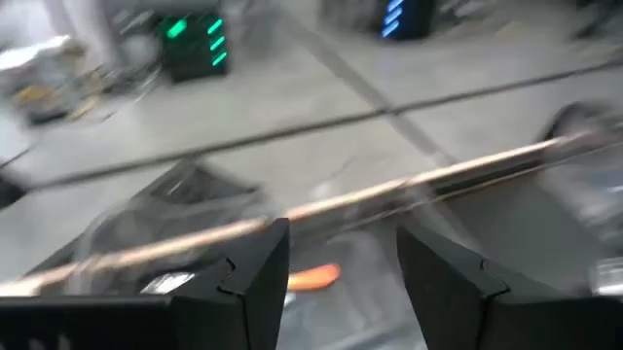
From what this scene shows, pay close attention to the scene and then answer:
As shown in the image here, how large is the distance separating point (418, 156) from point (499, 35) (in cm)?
256.7

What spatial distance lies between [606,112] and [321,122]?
1546mm

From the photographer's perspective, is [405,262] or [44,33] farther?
[44,33]

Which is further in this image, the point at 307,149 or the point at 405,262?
the point at 307,149

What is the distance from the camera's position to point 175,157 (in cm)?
168.4

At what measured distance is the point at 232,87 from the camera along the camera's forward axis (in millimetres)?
2272

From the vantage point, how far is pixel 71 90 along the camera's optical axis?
2.05 meters

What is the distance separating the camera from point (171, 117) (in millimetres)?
1963

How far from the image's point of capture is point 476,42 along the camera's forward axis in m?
3.21

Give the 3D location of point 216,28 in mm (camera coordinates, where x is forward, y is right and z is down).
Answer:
(2217, -693, -1058)

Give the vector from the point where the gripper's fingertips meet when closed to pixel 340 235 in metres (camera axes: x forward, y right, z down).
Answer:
(0.242, 0.018, 0.045)

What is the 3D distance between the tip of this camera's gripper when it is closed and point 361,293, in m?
0.22

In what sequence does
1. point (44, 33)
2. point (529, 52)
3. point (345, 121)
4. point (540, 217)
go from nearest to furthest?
point (540, 217) → point (345, 121) → point (44, 33) → point (529, 52)

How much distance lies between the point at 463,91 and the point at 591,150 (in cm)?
222.5

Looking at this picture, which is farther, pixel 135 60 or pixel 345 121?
pixel 135 60

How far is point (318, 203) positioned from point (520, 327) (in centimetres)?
29.3

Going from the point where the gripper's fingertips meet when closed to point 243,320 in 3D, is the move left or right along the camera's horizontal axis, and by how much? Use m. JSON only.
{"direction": "left", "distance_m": 0.023}

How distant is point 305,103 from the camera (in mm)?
2144

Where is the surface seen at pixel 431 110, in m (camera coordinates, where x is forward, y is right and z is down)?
(2.172, 0.808, -0.468)

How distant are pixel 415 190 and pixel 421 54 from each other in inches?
113.36

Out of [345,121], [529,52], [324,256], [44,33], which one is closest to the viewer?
[324,256]

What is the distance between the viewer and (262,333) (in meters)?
0.07

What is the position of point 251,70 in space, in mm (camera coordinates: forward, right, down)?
(2486, -497, -850)

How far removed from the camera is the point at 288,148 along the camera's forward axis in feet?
5.84

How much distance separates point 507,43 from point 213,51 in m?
2.92

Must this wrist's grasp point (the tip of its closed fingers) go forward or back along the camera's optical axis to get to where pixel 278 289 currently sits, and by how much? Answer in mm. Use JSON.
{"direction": "back", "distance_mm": 24}

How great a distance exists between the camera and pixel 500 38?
130.27 inches
